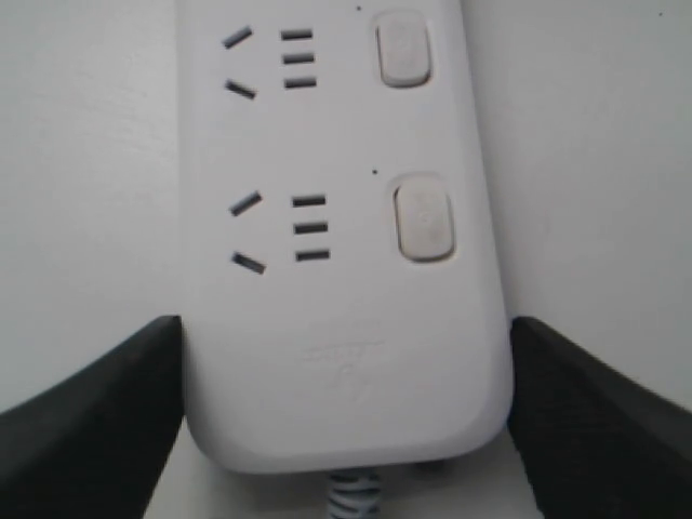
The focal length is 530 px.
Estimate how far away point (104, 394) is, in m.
0.08
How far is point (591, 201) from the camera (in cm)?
14.7
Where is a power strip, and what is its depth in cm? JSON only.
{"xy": [341, 270], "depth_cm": 11.0}
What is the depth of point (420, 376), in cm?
10.7
